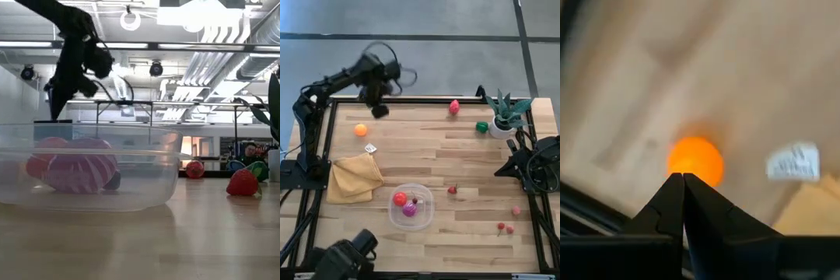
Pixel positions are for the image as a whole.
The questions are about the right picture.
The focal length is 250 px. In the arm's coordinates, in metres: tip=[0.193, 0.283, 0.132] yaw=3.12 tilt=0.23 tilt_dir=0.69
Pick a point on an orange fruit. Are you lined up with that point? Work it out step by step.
Orange fruit: pixel (696, 159)
Spot straight below the gripper: (701, 92)
Error right in the picture ≈ 0.000 m
Error up in the picture ≈ -0.052 m
Picture right, in the arm's axes = (cos(yaw), sin(yaw)) = (cos(3.12), sin(3.12)) = (-1.000, 0.022)
Picture up, in the arm's axes = (-sin(yaw), cos(yaw)) = (-0.022, -1.000)
Move = error right * picture right + error up * picture up = 0.000 * (-1.000, 0.022) + (-0.052) * (-0.022, -1.000) = (0.001, 0.052) m
Target = tip + move = (0.193, 0.283) + (0.001, 0.052) = (0.194, 0.335) m
Length of the move = sqrt(0.001^2 + 0.052^2) = 0.052 m
Lined up (within 0.02 m)? 0.052 >= 0.02, so no
